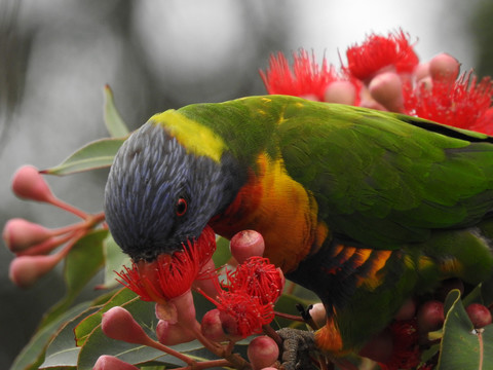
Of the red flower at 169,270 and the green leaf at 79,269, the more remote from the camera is the green leaf.
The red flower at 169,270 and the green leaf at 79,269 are 0.110 meters apart.
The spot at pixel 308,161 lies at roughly 0.343 meters from the camera.
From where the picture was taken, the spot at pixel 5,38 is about 0.381 meters away.
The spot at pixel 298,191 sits 0.338 meters from the camera.
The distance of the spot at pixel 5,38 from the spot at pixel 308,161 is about 0.141 meters.
